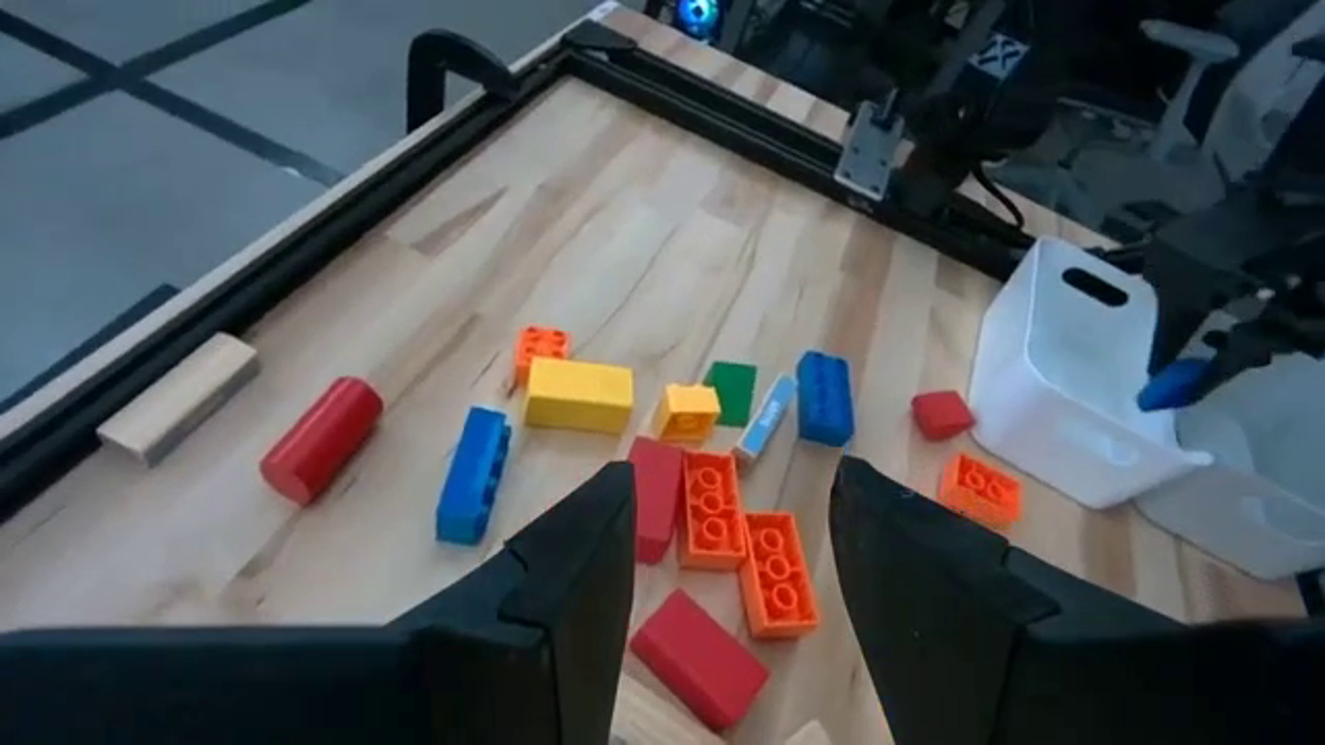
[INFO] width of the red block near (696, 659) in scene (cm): 3.8
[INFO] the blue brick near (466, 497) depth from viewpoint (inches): 12.9
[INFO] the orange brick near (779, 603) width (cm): 3.8
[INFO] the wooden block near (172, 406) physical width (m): 0.030
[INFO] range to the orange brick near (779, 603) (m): 0.350
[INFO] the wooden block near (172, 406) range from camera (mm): 331
